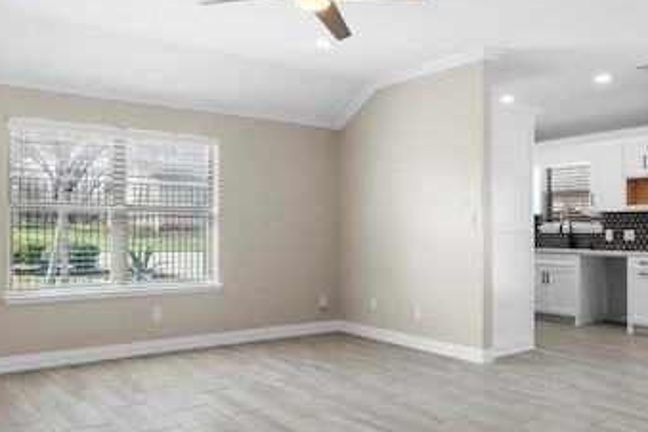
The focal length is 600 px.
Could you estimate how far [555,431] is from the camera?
11.1ft

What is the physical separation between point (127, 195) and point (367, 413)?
11.1ft

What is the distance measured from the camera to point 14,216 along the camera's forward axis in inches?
213

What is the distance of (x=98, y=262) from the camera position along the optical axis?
19.2ft

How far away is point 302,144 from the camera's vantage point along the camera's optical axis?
22.7 ft

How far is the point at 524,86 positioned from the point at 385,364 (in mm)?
3385

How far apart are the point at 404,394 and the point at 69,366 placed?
3.03 m

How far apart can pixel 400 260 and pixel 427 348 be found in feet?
3.10

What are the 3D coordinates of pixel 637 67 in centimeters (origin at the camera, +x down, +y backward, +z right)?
(-143, -553, 303)

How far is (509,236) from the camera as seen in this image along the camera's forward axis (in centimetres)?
557

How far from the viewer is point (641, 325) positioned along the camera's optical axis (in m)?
6.54

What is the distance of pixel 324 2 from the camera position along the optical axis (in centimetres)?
310

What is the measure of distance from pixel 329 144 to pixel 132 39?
266cm

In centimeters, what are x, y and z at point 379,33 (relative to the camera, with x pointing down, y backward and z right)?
(-147, -484, 46)

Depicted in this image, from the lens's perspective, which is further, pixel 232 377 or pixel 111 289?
pixel 111 289

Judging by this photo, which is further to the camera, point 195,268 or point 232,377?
point 195,268

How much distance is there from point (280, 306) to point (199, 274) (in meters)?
0.97

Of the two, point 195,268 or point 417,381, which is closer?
point 417,381

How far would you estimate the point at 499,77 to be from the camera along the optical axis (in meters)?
5.96

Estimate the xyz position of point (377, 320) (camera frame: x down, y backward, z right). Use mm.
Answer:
(1137, -6439, 598)

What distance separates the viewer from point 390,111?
20.6 feet
